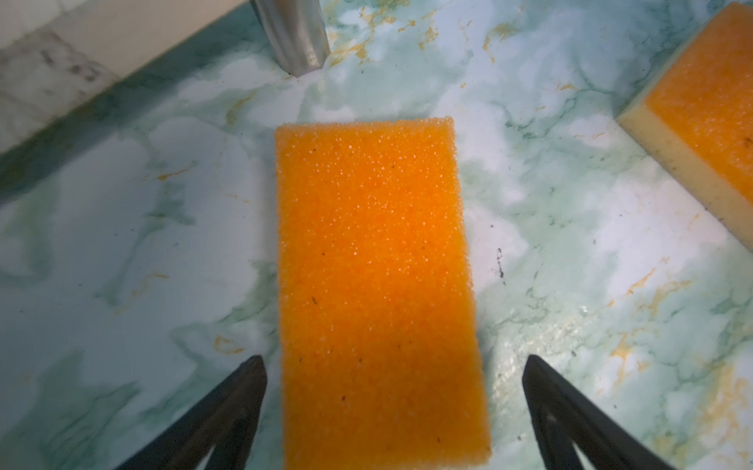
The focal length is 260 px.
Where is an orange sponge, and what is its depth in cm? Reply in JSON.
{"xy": [375, 264], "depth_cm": 9.7}
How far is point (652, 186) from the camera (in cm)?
12.8
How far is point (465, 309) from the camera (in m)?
0.096
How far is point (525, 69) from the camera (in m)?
0.133
